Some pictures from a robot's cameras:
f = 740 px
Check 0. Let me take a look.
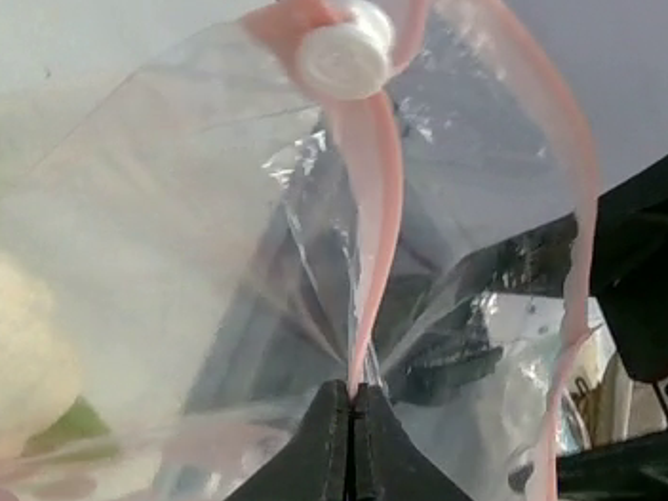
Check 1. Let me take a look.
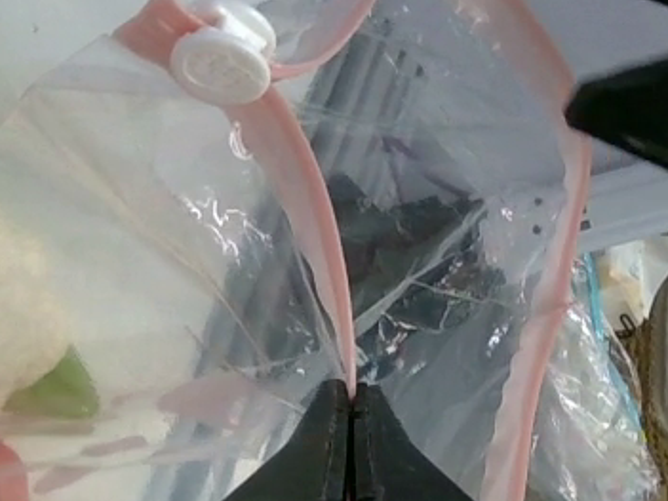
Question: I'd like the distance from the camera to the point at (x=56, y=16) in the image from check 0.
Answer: 451 mm.

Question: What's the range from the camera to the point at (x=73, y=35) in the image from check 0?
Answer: 459 mm.

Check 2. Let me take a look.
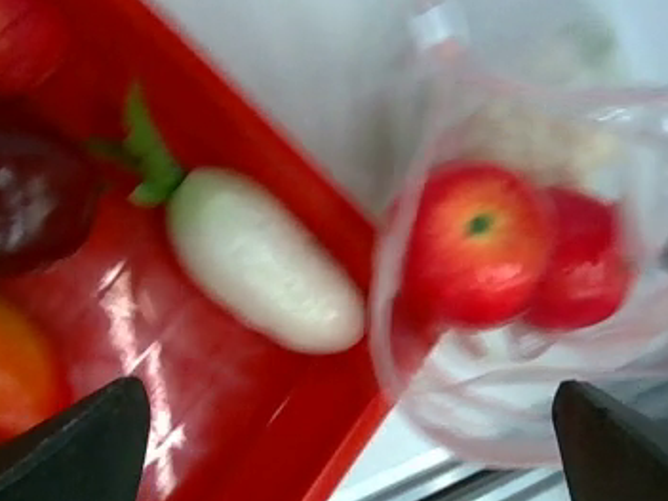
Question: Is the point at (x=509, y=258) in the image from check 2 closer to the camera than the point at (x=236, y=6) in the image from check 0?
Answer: Yes.

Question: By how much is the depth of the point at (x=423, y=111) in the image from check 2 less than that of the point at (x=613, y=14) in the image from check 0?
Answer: 161 mm.

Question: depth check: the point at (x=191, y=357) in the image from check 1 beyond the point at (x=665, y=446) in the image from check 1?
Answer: No.

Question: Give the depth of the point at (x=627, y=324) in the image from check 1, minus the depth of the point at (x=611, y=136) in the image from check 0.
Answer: 289 mm.

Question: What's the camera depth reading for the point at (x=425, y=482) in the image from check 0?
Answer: 90 mm.

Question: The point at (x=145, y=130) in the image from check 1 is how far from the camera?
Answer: 476 mm.

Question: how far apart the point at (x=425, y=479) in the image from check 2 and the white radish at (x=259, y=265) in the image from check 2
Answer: 199 mm.

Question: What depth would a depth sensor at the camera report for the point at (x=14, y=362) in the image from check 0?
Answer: 332 mm.

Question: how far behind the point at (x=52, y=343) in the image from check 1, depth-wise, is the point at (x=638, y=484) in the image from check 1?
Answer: 451 mm.

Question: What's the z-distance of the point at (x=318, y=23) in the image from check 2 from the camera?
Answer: 454 mm.

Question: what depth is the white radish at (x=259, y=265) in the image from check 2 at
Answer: 374 mm.

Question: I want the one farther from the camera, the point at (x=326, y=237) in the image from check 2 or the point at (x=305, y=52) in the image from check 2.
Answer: The point at (x=305, y=52) in the image from check 2.

